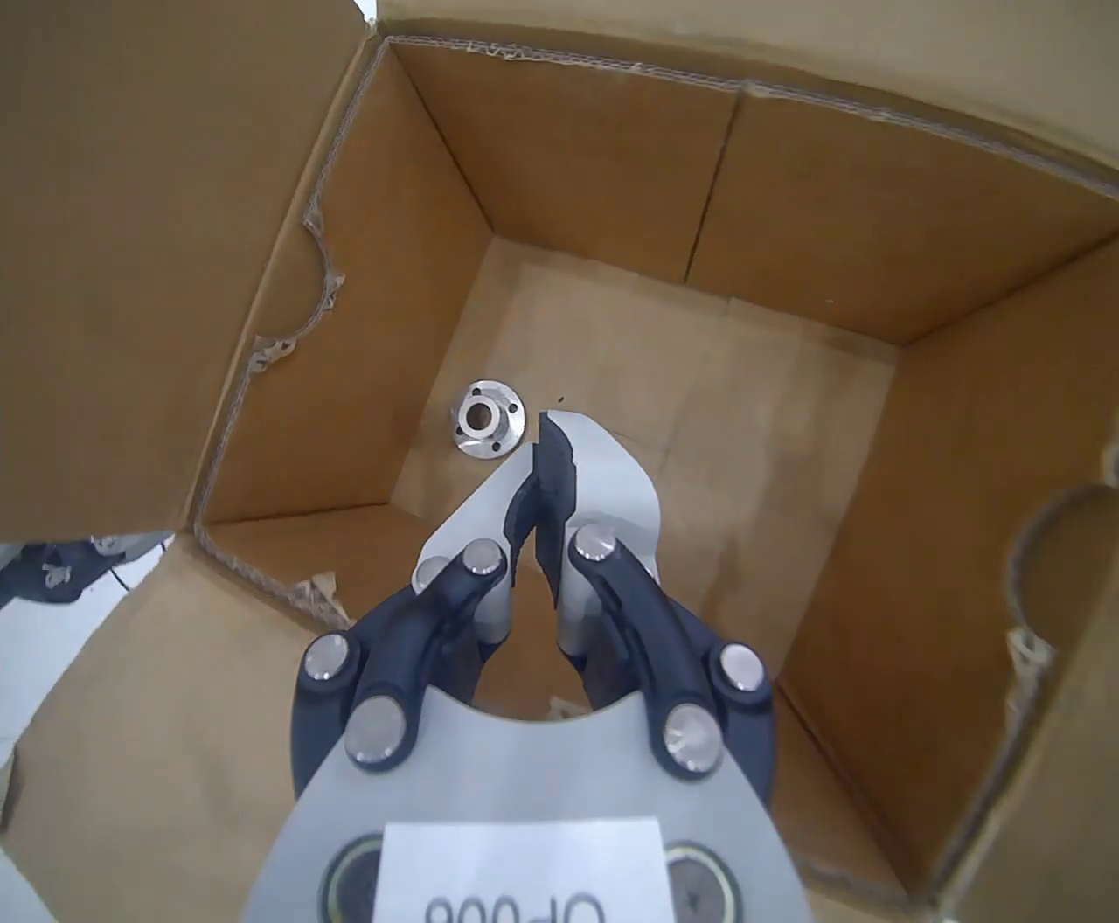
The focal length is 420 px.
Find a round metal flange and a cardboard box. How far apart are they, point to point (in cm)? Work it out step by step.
Round metal flange: pixel (487, 421), depth ≈ 29.4 cm
Cardboard box: pixel (841, 312), depth ≈ 24.2 cm
Difference in the image plane ≈ 22.9 cm
Depth difference = 29.4 - 24.2 = 5.2 cm
Total distance = sqrt(difference in the image plane^2 + depth difference^2) = sqrt(22.9^2 + 5.2^2) = 23.5 cm
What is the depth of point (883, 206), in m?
0.156
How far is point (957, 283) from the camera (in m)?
0.179
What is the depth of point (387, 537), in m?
0.253
